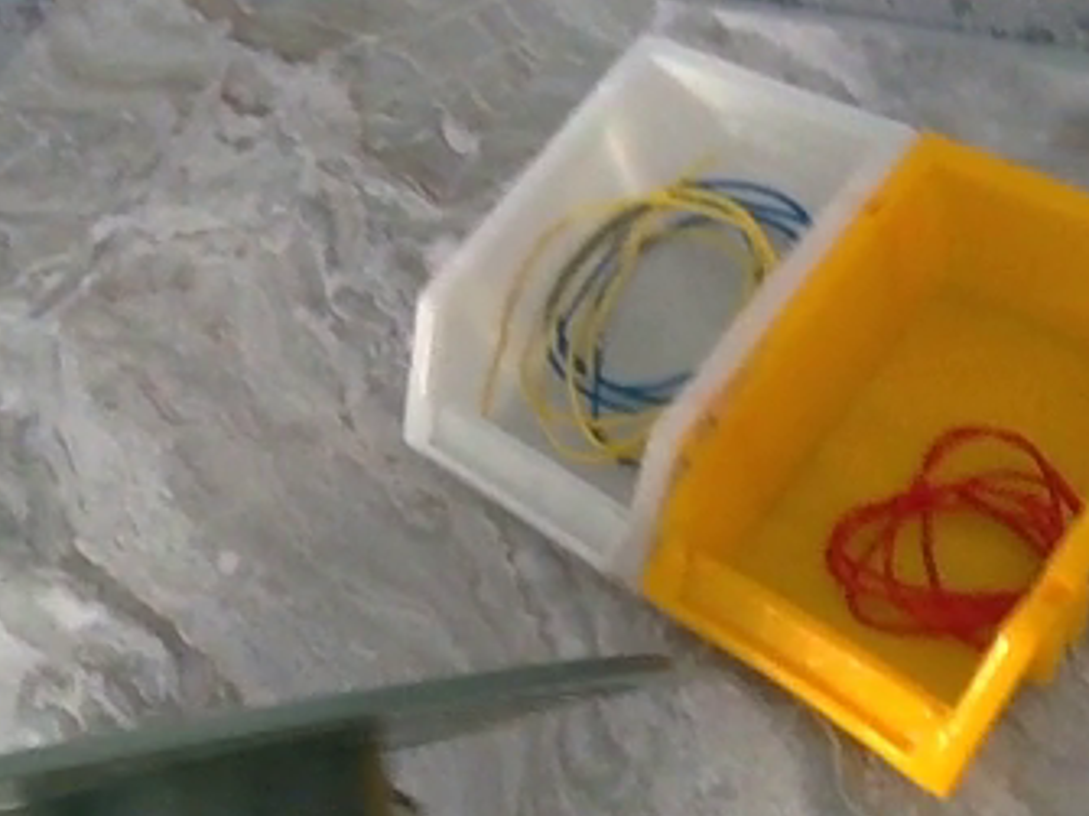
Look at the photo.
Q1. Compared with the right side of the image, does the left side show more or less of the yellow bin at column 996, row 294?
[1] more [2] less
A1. [2] less

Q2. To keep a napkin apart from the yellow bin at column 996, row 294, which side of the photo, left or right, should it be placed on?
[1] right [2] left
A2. [2] left

